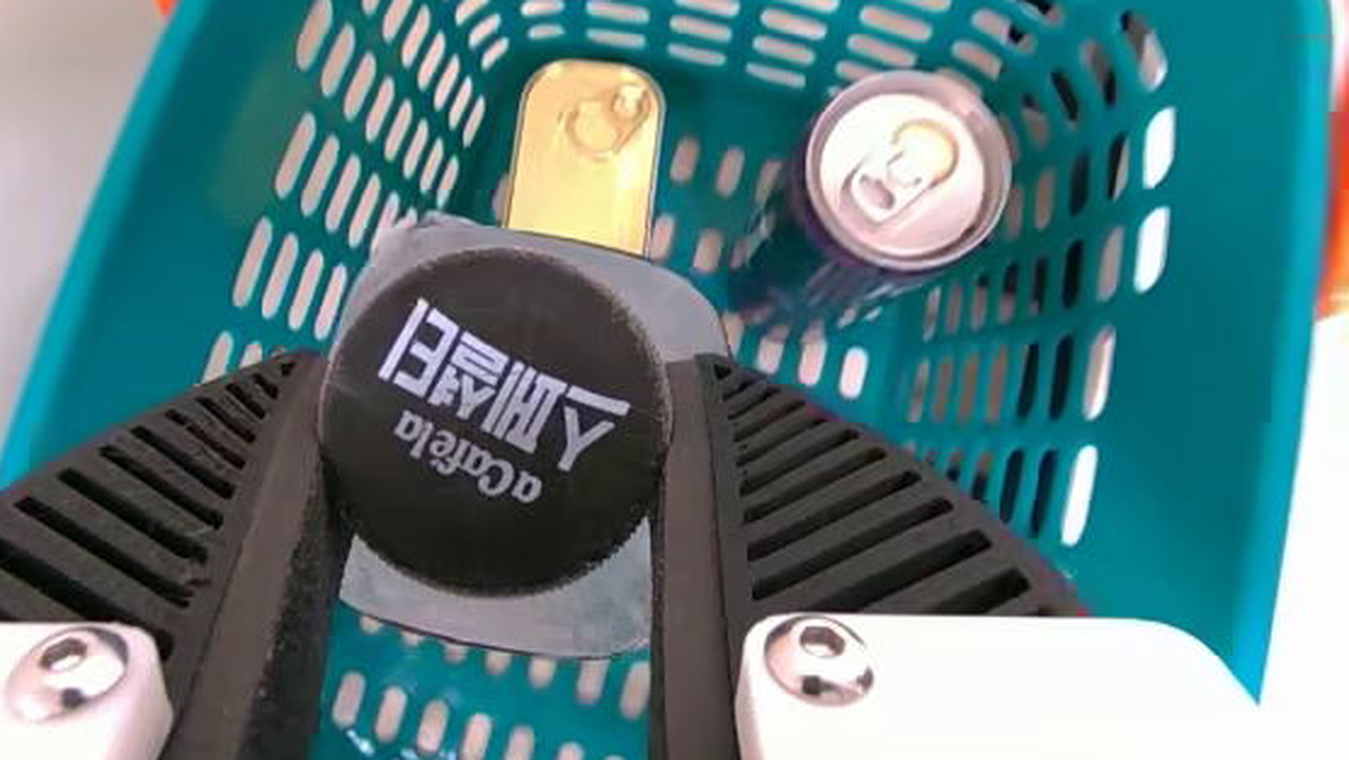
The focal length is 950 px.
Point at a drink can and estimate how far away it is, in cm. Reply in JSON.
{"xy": [894, 185], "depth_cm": 25.4}
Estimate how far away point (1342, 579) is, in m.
0.245
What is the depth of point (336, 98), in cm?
28.7
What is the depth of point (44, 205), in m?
0.308
